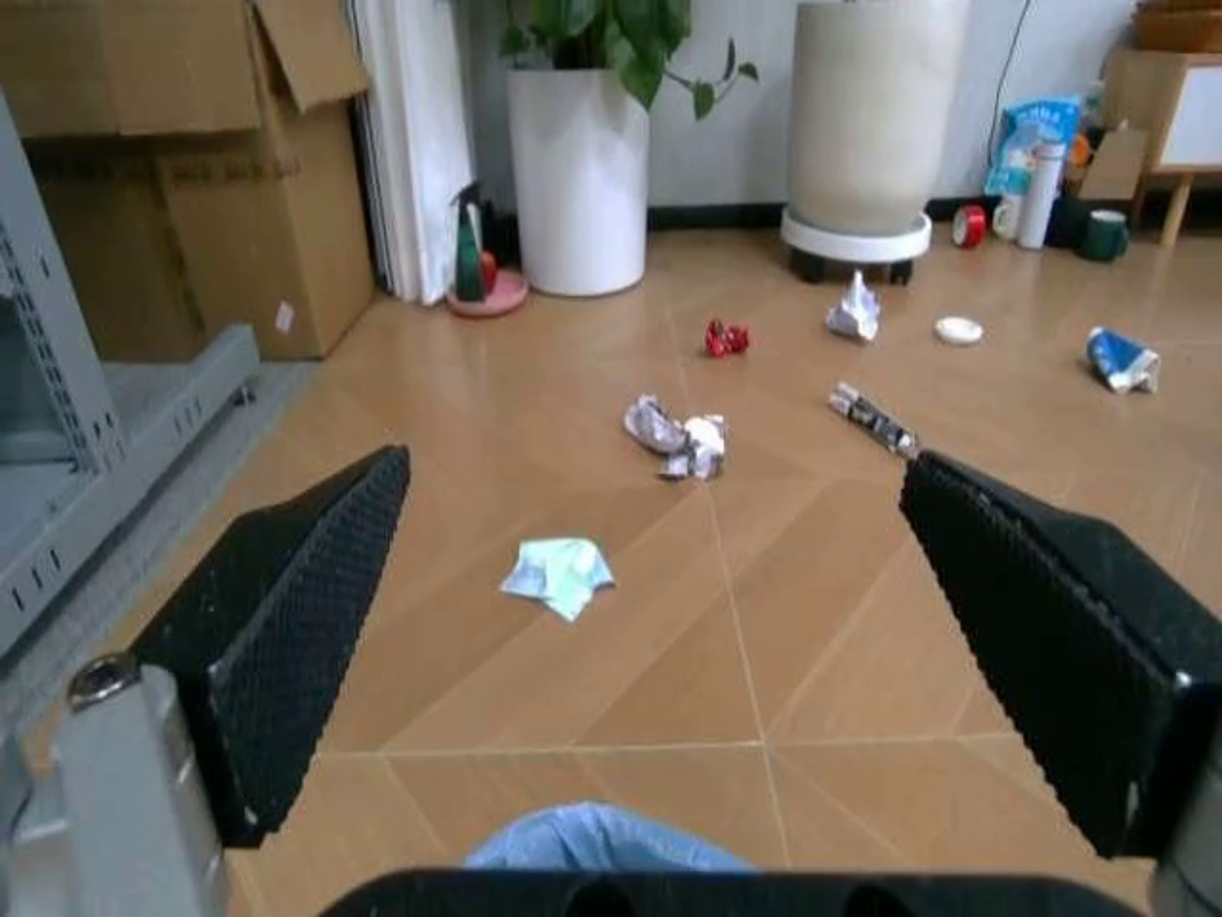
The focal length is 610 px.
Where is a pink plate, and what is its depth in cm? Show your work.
Pixel: (510, 287)
Edges: (454, 312), (524, 282)
Apparent size = √((524 − 454)² + (312 − 282)²) = 76 px
Real size ≈ 20.6 cm
Depth = focal length × real size / apparent size = 610 × 20.6 / 76 = 165.3 cm
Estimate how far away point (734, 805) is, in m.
0.593
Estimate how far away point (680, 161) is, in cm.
199.4
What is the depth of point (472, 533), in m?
0.908
